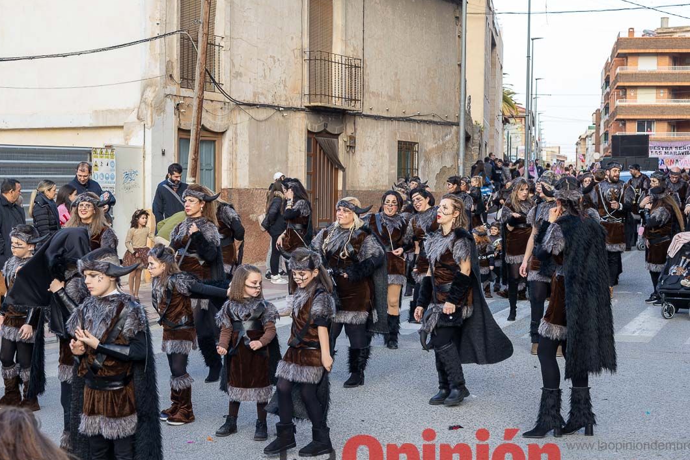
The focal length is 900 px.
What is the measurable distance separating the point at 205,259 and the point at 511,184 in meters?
6.56

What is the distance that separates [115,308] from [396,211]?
21.0ft

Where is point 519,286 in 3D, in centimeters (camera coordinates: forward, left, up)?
(1461, -284, -92)

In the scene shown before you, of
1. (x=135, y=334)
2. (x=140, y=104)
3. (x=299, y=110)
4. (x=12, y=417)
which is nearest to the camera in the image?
(x=12, y=417)

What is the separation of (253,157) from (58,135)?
14.1ft

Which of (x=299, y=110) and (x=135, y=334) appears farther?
(x=299, y=110)

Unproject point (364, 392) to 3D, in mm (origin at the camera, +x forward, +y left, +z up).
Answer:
(8765, -188, -1589)

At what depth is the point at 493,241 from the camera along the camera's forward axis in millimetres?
14934

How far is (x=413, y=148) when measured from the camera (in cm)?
2757

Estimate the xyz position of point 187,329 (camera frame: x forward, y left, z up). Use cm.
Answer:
(772, 136, -86)

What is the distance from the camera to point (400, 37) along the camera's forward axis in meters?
26.4

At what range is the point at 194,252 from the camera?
334 inches

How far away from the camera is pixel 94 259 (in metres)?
5.43

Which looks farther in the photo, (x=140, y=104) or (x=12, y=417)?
(x=140, y=104)

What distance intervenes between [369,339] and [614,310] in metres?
6.11

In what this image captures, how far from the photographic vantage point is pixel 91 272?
5.42m

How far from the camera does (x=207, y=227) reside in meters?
8.54

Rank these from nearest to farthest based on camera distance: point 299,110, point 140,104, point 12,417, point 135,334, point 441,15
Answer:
point 12,417 → point 135,334 → point 140,104 → point 299,110 → point 441,15

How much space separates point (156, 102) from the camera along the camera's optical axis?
59.1 feet

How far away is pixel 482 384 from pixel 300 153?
1389 centimetres

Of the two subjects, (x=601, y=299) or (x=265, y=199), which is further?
(x=265, y=199)

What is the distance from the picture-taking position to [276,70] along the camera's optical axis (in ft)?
70.0

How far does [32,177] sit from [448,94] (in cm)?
1661
